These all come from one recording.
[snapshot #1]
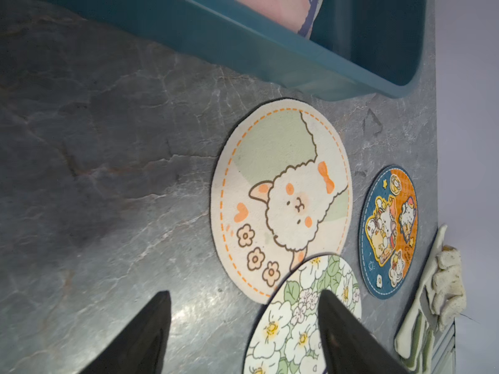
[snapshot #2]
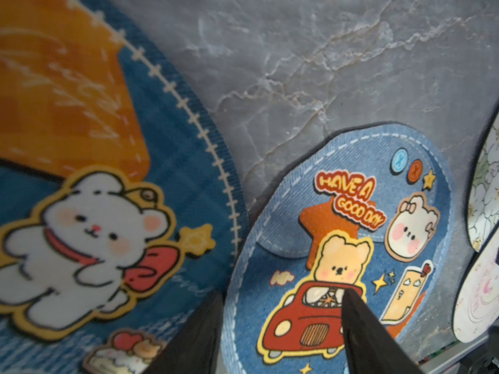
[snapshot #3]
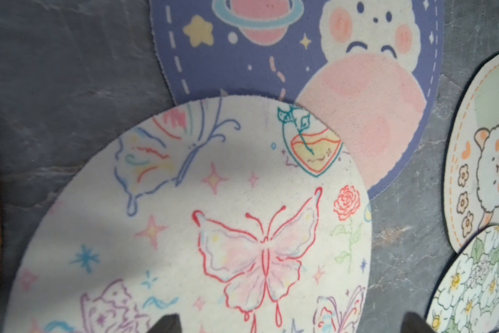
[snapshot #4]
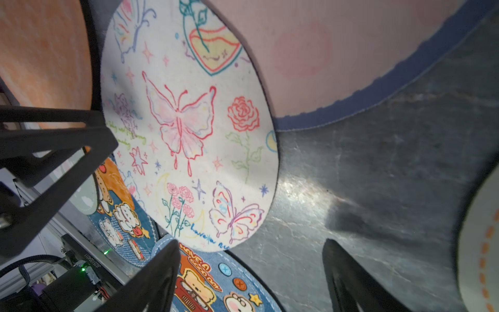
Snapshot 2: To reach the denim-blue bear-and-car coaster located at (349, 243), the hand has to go right.
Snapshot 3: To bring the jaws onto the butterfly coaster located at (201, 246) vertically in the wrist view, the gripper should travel 0.3 centimetres up.
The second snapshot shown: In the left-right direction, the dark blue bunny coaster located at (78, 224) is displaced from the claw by 6.3 centimetres left.
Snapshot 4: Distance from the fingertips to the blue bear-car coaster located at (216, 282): 10.9 centimetres.
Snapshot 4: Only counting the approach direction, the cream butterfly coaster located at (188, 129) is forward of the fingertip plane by 5.3 centimetres.
